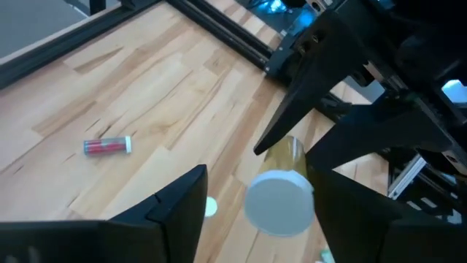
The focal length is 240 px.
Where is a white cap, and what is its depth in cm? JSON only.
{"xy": [279, 205], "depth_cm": 8.7}
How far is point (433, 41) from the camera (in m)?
0.104
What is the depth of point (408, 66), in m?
0.113
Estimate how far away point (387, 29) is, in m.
0.111
